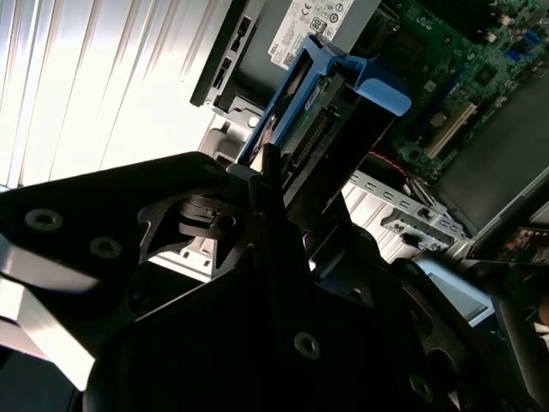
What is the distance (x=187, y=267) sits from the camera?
2.005 feet

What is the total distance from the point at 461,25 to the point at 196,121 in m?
0.349

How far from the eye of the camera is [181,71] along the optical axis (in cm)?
43.5

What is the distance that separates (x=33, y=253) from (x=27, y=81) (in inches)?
19.66

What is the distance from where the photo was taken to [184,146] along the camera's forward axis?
0.489 meters

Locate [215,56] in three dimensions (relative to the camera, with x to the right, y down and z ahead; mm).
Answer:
(-46, -119, 272)

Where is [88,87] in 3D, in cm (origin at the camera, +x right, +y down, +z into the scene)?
(-24.4, -15.4, 44.5)

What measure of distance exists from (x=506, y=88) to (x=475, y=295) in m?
0.367

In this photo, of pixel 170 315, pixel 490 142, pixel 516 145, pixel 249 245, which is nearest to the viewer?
pixel 170 315

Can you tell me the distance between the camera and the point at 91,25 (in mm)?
406

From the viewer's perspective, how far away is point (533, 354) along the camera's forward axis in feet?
1.808

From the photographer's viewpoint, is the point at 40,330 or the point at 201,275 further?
the point at 201,275

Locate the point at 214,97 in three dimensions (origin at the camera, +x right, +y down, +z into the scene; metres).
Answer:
(-0.051, -0.091, 0.289)

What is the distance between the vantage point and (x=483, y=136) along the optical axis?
1.495 feet

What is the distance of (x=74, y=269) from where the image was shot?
0.063 meters

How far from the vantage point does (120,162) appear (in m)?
0.503

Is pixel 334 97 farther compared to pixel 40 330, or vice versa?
pixel 334 97

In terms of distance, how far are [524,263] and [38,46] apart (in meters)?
0.831

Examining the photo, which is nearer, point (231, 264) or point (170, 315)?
point (170, 315)

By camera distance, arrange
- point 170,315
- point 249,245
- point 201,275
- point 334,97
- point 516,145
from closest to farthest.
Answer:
point 170,315 < point 249,245 < point 334,97 < point 516,145 < point 201,275

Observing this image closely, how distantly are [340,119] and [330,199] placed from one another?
3.2 cm

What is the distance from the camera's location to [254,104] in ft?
0.955

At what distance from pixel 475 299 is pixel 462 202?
0.899 ft
